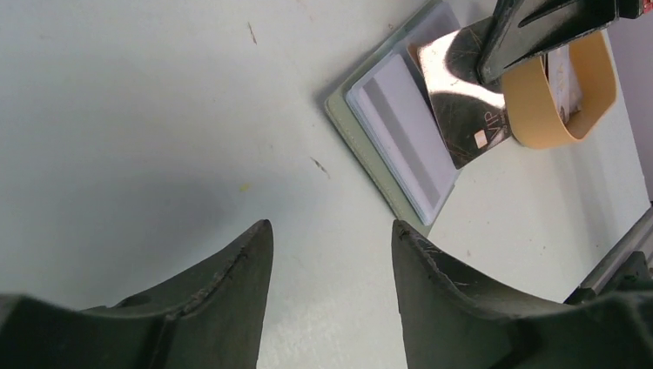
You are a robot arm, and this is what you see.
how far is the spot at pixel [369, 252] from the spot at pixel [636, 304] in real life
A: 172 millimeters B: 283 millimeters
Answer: A
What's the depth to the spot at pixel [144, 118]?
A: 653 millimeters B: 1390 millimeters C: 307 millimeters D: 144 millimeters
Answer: D
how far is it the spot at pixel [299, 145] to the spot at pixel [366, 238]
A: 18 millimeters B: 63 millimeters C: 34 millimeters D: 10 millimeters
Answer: B
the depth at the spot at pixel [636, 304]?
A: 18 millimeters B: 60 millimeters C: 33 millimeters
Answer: C
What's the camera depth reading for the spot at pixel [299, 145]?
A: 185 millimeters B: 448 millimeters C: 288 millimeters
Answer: A
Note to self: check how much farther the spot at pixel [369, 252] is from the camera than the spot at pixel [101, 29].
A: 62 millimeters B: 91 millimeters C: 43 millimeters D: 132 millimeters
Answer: A
